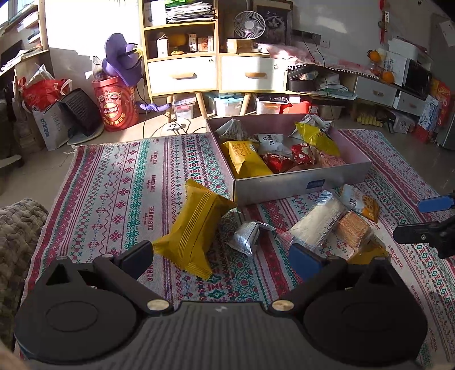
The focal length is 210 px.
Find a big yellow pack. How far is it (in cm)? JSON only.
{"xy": [185, 246], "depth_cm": 20.3}
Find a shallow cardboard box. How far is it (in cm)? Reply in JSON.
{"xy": [259, 189], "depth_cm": 26.9}
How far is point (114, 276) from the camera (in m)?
0.075
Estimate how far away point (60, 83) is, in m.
0.947
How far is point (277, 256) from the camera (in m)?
0.229
